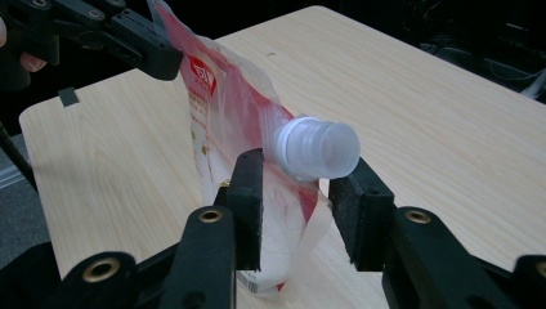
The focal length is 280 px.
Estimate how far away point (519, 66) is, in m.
1.521
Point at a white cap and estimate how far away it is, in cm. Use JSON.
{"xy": [317, 144], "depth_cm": 7.6}
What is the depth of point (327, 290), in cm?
24.0
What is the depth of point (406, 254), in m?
0.061
